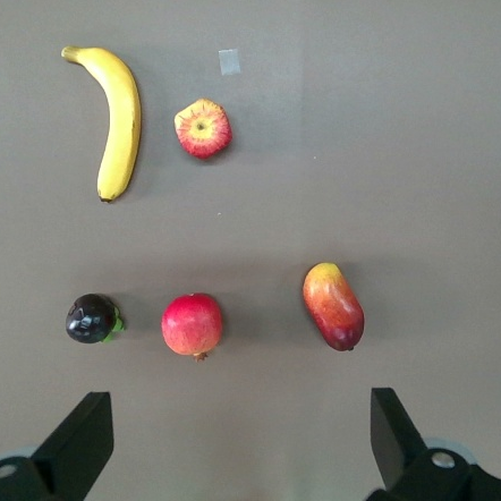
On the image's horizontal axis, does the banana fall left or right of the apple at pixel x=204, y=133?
left

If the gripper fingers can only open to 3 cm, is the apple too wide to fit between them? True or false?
true

